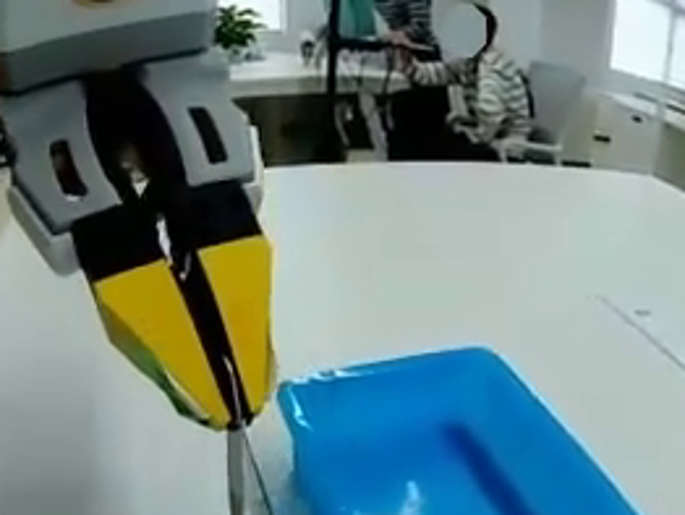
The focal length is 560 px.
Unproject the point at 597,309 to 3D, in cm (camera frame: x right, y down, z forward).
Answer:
(23.1, 3.6, 46.6)

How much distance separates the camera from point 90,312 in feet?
1.367

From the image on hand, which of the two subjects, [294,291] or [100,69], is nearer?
[100,69]

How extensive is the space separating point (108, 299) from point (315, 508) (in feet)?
0.483

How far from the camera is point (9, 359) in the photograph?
352 mm

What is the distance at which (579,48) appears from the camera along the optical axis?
409.5cm

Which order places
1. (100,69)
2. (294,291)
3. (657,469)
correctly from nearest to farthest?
(100,69) < (657,469) < (294,291)

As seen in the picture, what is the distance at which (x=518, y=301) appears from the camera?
463 millimetres

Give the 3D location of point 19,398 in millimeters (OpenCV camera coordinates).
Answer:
(-213, 83, 312)

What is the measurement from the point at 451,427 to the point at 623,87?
544.2 centimetres

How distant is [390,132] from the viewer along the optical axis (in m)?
2.449

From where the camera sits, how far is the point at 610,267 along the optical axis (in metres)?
0.559

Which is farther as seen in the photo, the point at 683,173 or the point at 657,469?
the point at 683,173

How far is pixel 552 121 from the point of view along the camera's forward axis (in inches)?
87.39

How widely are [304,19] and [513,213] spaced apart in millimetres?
3900

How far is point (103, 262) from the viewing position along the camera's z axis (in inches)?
5.39

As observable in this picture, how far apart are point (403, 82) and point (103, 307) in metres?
2.171

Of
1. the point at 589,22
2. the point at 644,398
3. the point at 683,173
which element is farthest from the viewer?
the point at 589,22

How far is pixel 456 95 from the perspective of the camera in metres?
2.272

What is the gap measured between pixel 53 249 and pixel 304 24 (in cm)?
438.7

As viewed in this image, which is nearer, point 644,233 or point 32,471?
point 32,471

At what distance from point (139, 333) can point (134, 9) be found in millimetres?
103

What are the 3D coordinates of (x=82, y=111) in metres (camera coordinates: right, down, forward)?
(-0.080, -0.051, 0.161)
